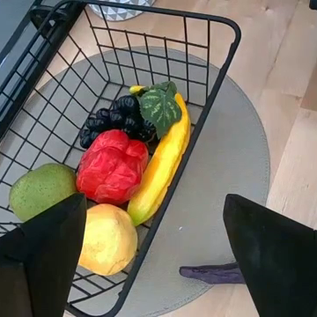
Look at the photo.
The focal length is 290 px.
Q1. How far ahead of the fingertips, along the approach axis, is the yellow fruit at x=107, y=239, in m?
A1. 0.126 m

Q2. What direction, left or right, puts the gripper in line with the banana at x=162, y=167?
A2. Right

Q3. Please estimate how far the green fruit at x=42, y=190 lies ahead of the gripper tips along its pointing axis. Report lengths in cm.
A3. 18.5 cm

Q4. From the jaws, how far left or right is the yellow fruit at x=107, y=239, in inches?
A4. 1.2 in left

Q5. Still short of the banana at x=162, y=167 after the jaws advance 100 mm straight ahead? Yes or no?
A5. Yes

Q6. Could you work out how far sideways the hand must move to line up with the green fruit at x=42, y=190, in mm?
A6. 104 mm left

